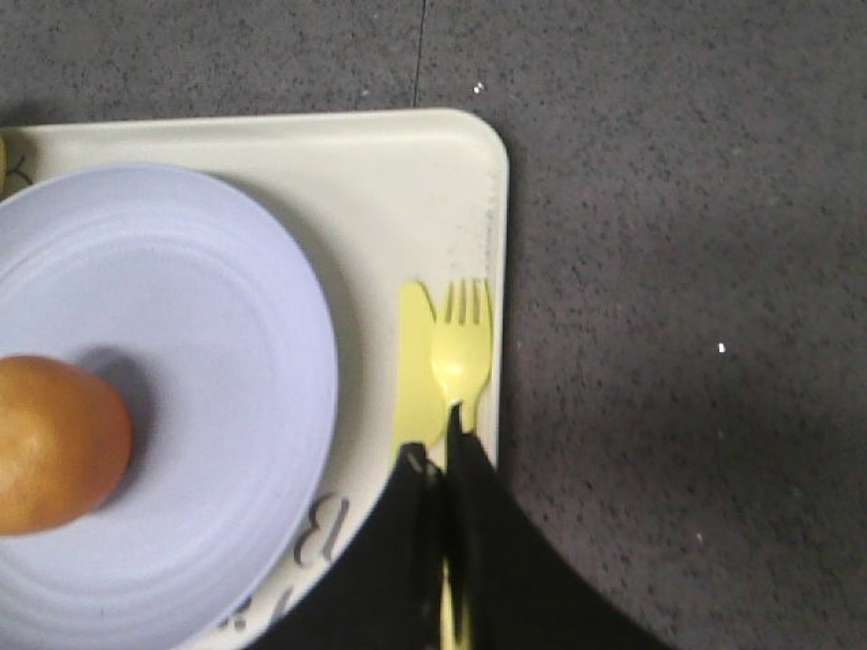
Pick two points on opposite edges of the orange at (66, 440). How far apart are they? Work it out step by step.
True size ≈ 6.2 cm
Edges: (66, 364), (66, 523)
Apparent size = 523 - 364 = 159 px
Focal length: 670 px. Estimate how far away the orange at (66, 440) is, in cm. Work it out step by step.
Depth = focal length × true size / apparent size = 670 × 6.2 / 159 = 26.1 cm
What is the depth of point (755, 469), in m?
0.256
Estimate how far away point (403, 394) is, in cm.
28.3
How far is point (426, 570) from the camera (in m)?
0.079
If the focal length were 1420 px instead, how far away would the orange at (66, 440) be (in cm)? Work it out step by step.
Depth = focal length × true size / apparent size = 1420 × 6.2 / 159 = 55.4 cm
